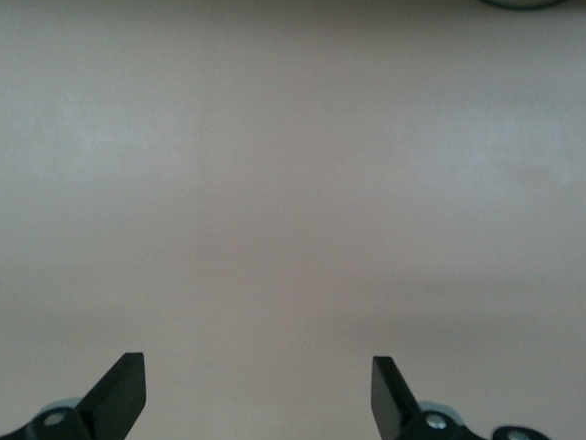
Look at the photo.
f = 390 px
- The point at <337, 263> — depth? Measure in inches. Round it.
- 24 inches.
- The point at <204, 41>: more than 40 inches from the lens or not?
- No.
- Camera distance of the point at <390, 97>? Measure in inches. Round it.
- 23 inches.
